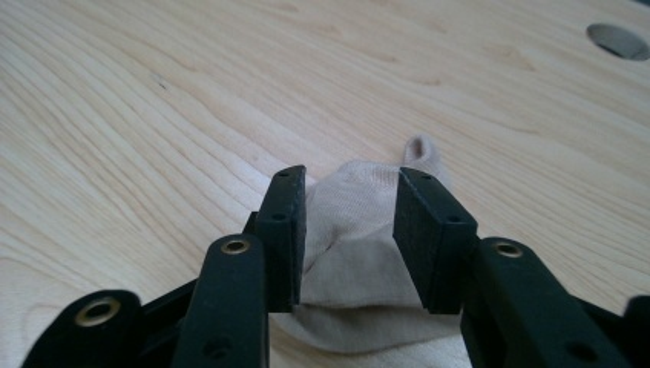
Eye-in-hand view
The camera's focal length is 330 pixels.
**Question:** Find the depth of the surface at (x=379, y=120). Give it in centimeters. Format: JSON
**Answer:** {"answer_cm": 18.9}

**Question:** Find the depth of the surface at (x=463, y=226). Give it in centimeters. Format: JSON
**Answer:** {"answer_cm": 7.2}

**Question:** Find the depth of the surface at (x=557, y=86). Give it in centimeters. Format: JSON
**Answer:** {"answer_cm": 22.3}

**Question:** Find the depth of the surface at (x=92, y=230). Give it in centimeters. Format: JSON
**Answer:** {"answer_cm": 13.7}

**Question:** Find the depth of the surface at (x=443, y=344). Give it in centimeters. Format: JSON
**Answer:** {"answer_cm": 11.7}

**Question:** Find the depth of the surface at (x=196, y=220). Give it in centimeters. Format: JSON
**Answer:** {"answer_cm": 14.4}

